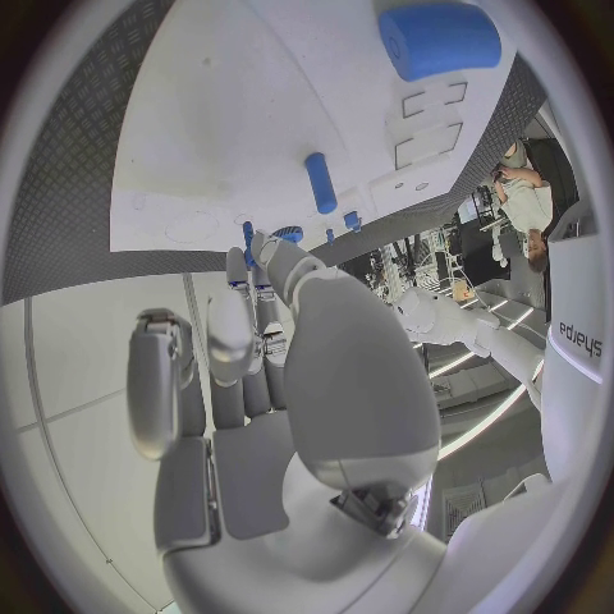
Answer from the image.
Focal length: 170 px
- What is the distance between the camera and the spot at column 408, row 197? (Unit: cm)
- About 24.3 centimetres
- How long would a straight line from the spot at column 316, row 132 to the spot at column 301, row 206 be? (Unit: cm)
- About 10.8 centimetres
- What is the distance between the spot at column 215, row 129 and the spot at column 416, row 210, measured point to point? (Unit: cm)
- About 41.2 centimetres
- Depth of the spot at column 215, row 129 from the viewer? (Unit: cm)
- About 7.9 centimetres
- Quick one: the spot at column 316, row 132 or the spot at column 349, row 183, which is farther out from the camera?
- The spot at column 349, row 183
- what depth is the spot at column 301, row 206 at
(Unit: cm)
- About 21.4 centimetres
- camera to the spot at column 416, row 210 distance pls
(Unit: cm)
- About 32.1 centimetres
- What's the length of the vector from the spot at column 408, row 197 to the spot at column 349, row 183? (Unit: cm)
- About 14.5 centimetres
